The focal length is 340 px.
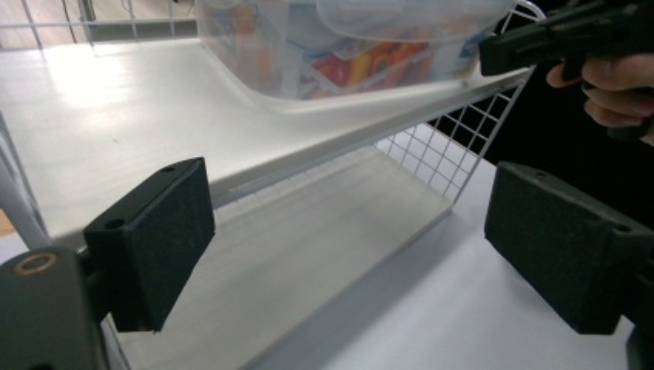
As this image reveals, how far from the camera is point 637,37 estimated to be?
193mm

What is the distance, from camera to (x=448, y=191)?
48.8 cm

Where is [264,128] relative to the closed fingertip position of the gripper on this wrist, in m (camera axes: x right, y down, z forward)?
(-0.043, -0.036, 0.064)

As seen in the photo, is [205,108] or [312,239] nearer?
[205,108]

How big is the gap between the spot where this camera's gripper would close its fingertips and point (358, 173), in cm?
35.4

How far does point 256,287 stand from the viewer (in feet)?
0.998

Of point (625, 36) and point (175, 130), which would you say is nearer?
point (175, 130)

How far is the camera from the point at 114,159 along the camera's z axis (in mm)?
145

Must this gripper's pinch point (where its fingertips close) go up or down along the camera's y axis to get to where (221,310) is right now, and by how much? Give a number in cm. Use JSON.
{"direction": "down", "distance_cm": 10.0}

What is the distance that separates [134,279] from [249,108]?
0.138 metres

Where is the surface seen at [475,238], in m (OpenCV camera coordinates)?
(0.193, 0.069, 0.426)

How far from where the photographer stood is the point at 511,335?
12.94 inches

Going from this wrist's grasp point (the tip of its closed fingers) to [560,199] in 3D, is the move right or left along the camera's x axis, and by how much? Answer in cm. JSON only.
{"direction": "right", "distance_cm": 4.2}

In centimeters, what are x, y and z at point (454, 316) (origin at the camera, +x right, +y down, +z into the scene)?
(12.9, 13.3, 33.3)

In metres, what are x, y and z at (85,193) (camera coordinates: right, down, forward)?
(-0.088, 0.003, 0.121)

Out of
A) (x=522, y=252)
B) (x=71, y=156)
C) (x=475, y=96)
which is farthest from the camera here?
(x=475, y=96)

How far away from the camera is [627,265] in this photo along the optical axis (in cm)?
6.5

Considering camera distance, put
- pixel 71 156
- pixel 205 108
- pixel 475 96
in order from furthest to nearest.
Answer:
pixel 475 96
pixel 205 108
pixel 71 156

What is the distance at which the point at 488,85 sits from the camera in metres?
0.267

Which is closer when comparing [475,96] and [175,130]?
[175,130]

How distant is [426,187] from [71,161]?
0.411m

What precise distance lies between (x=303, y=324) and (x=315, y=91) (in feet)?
0.671

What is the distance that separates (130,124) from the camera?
0.542 feet

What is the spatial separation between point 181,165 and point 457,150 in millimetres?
561

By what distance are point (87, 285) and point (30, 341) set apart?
1.2cm

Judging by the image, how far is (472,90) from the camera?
0.255 metres

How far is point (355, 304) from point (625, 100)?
268mm
